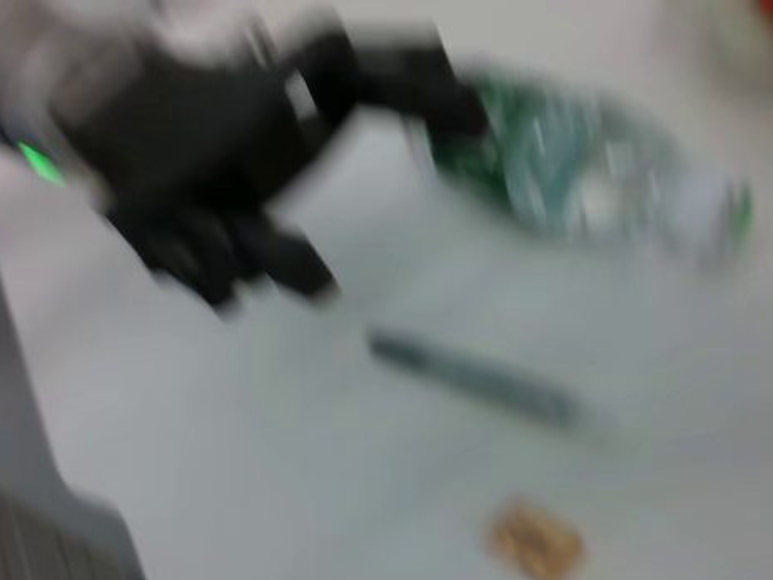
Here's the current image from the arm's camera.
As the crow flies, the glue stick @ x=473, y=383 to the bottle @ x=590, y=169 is 0.096 m.
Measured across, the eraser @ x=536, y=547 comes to 0.023 m.
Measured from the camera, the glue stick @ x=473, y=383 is 0.415 m away.
